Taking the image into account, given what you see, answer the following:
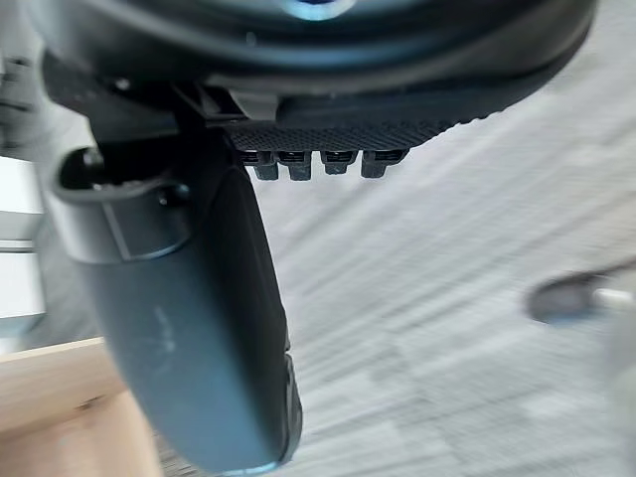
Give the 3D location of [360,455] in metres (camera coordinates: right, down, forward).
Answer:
(0.075, 0.442, 0.621)

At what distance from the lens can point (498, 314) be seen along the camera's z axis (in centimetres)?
49.1

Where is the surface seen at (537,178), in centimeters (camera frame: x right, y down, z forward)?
(33.2, -10.0, 46.7)

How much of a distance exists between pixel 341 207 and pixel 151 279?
617mm

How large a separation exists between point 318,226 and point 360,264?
13.5 centimetres

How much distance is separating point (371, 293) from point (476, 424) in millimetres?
280

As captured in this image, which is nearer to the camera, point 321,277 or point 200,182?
point 200,182

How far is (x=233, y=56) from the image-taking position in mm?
47

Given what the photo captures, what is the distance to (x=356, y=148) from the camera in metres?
0.087

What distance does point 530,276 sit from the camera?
471mm

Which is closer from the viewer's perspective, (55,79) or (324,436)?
(55,79)

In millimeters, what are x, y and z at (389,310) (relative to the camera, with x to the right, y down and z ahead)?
(128, 134, 591)

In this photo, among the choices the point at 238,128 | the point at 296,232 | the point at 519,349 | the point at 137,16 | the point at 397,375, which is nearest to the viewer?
the point at 137,16

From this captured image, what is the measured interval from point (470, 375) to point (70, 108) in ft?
1.973

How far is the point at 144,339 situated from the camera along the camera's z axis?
0.050 meters

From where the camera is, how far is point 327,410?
26.26 inches

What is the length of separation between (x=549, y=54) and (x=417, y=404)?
62.2 cm

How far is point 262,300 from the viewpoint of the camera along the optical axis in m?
0.062

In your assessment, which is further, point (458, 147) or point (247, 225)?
point (458, 147)

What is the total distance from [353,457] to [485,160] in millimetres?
639

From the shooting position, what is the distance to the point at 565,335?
445 mm

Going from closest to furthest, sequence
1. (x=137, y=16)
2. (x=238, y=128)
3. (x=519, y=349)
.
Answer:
(x=137, y=16), (x=238, y=128), (x=519, y=349)

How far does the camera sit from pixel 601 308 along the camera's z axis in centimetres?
42.3
